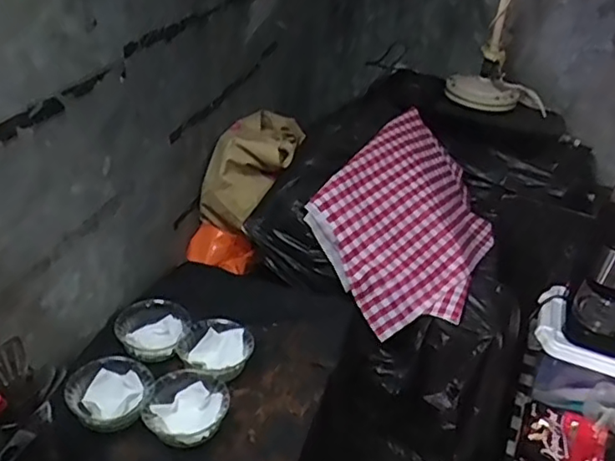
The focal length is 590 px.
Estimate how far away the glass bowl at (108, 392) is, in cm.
79.0
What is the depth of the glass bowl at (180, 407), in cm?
78.3
